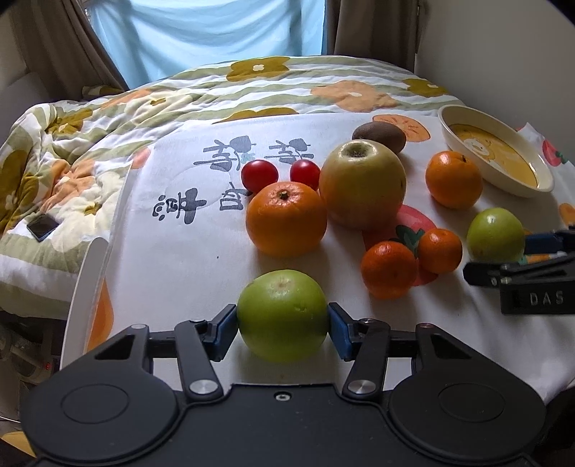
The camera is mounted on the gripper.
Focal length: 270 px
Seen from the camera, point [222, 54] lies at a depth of one hundred twenty centimetres.
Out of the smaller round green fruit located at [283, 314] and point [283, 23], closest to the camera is the smaller round green fruit located at [283, 314].
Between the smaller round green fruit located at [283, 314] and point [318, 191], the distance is fourteen centimetres.
